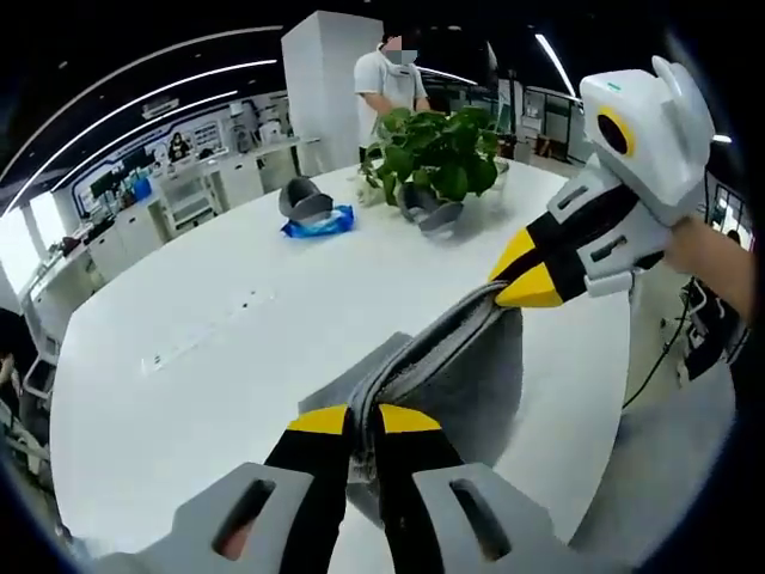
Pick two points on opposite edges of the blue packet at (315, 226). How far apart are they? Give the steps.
True size ≈ 16.7 cm
Opposite edges: (286, 235), (353, 215)
Size in pixels = √((353 − 286)² + (235 − 215)²) = 70 px
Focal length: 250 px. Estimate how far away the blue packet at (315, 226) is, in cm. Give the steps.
Depth = focal length × true size ÷ size in pixels = 250 × 16.7 ÷ 70 = 59.6 cm
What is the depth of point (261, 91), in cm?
413.5
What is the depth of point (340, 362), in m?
0.314
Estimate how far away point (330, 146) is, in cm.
272.3
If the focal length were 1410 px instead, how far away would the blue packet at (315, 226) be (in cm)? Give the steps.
Depth = focal length × true size ÷ size in pixels = 1410 × 16.7 ÷ 70 = 336.4 cm
